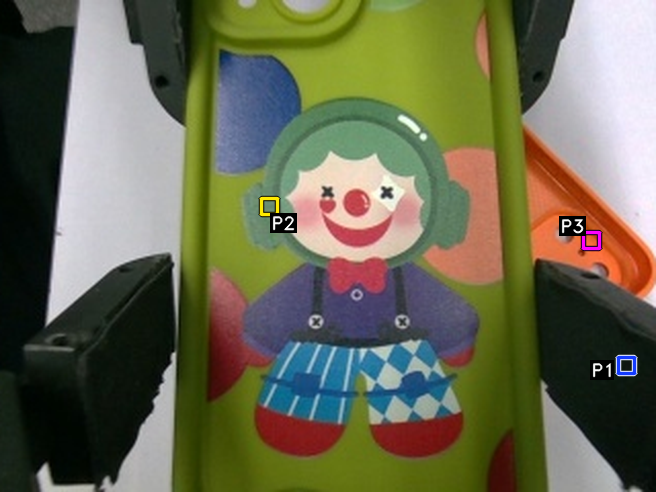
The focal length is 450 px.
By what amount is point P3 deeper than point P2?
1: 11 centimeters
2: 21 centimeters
1
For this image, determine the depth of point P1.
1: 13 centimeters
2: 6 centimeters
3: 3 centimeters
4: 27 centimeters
2
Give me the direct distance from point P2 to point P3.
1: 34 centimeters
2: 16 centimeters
2
